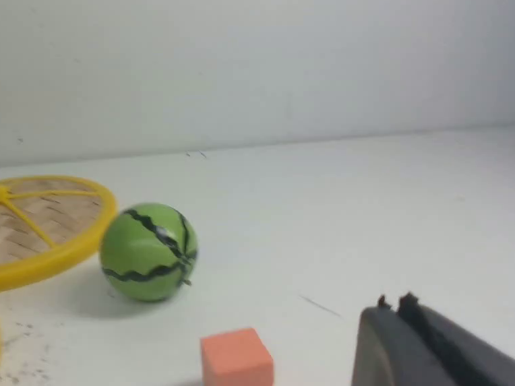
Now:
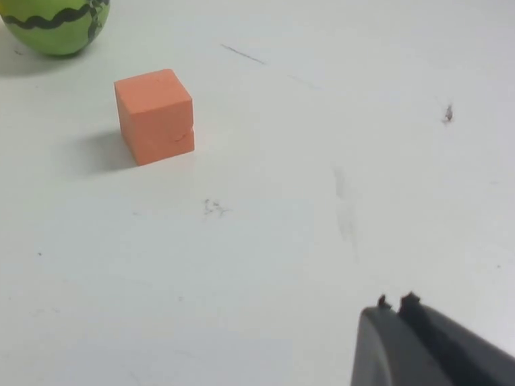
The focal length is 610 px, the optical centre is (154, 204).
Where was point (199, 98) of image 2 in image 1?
[279, 356]
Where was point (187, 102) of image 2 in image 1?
[269, 363]
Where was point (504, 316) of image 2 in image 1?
out of view
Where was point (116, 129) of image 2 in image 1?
[199, 380]
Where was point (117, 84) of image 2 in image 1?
[203, 341]
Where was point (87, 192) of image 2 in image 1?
out of view
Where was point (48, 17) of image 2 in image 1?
[143, 272]
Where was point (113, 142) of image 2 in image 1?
out of view
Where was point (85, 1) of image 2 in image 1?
[176, 259]
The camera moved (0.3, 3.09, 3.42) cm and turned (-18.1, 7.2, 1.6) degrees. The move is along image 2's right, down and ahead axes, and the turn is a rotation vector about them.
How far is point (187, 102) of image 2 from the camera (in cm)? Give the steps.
In image 1: (269, 363)
Lens distortion: small
Without the rotation = (269, 363) rotated by (18.1, -7.2, -1.6) degrees = (190, 164)
Disparity in y = 164 − 102 = 62 px
Pixels from centre = 164 − 204 = -40 px
Depth = (focal length × move down − pixels from centre × move ahead) / disparity = (610 × 3.09 − (-40) × 3.42) / 62 = (1884.9 − (-136.8)) / 62 = 2021.7 / 62 = 32.6 cm
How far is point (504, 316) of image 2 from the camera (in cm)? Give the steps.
In image 1: out of view, so can't triangulate
Estimated depth ≈ 25.6 cm
